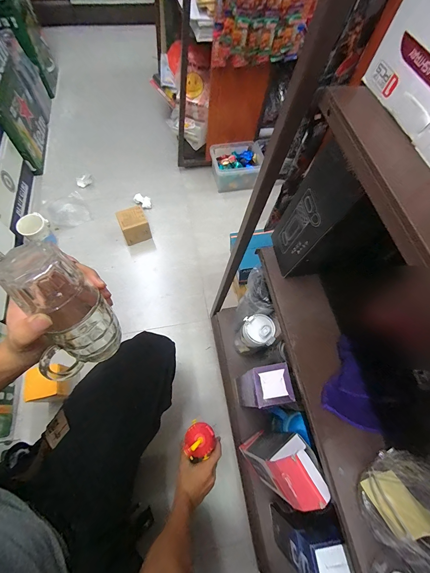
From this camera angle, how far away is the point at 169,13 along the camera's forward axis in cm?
117.9

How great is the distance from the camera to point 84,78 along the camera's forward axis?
140.2cm

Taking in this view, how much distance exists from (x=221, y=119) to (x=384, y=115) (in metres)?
0.956

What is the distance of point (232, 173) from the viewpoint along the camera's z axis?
43.12 inches

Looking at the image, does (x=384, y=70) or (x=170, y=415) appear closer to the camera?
(x=384, y=70)

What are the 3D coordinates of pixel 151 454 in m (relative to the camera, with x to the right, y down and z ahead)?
(-0.183, 0.485, 0.760)

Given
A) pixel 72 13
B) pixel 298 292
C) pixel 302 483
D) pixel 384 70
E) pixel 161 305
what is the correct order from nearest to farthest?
pixel 384 70 → pixel 302 483 → pixel 298 292 → pixel 161 305 → pixel 72 13

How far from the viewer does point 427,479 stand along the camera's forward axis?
0.960 ft

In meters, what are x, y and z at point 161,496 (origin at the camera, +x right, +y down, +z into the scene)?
(-0.140, 0.550, 0.690)

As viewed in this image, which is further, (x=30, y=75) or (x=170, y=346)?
(x=30, y=75)

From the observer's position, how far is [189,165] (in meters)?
1.217

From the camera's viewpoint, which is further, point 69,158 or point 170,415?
point 69,158

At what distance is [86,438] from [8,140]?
104.1 cm

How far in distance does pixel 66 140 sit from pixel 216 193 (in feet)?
2.495

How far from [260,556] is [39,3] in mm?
2399

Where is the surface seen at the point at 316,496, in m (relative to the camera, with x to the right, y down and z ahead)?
(0.138, 0.287, 0.359)

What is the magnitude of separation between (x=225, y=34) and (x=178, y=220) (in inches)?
23.70

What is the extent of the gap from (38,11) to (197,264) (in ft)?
5.171

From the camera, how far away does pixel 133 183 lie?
117.3cm

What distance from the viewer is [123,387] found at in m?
0.542

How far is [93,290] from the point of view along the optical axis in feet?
0.953

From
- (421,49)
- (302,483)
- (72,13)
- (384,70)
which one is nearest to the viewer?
(421,49)

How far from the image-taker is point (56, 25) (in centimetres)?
141.5
